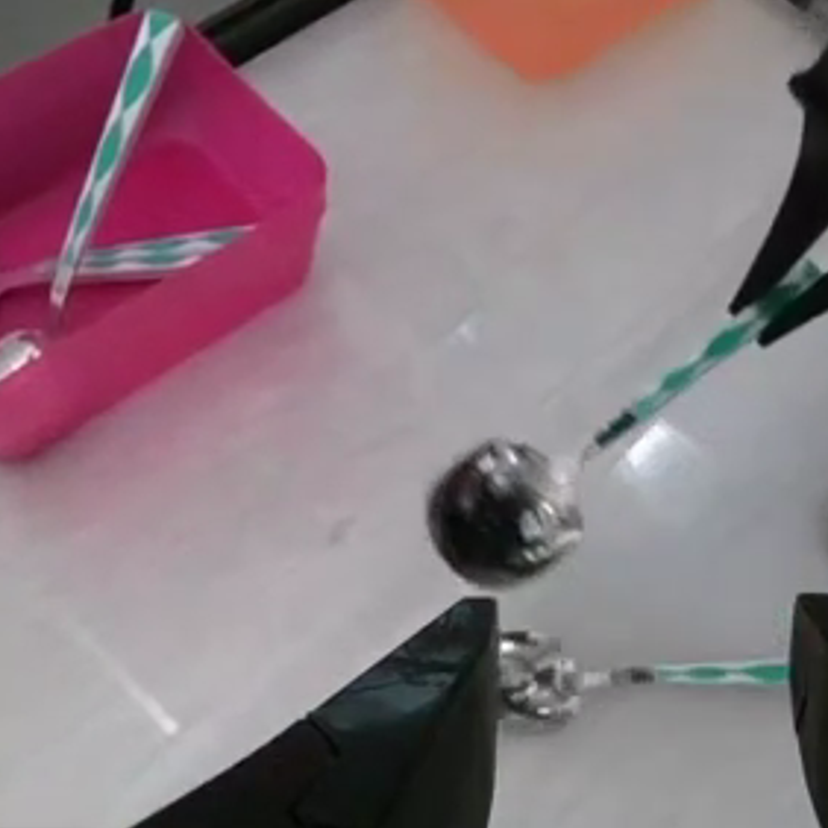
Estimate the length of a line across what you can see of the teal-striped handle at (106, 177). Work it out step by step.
Physical size ≈ 14.1 cm
Edges: (56, 320), (165, 14)
Size in the image = √((165 − 56)² + (320 − 14)²) = 325 px
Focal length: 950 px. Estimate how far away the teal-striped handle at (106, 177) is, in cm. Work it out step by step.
Depth = focal length × physical size / size in the image = 950 × 14.1 / 325 = 41.2 cm
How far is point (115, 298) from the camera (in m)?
0.43
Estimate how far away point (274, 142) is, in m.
0.42
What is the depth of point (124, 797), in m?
0.35
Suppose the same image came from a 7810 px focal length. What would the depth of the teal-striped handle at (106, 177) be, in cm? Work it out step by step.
Depth = focal length × physical size / size in the image = 7810 × 14.1 / 325 = 338.8 cm
